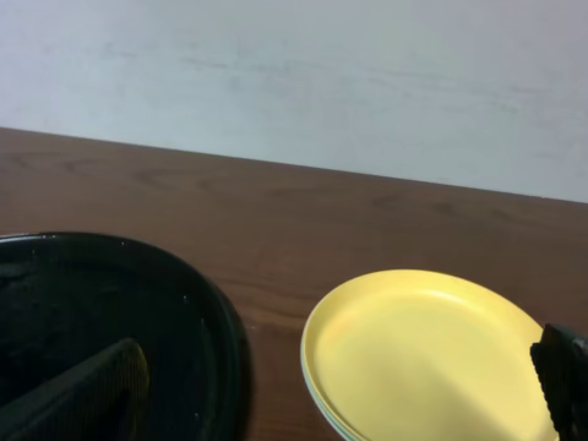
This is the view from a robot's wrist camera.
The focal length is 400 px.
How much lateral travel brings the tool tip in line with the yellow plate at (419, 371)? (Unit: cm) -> 6.6 cm right
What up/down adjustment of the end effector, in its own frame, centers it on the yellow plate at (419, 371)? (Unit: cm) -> 15.5 cm down
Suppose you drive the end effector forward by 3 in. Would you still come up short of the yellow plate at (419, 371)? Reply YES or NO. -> YES
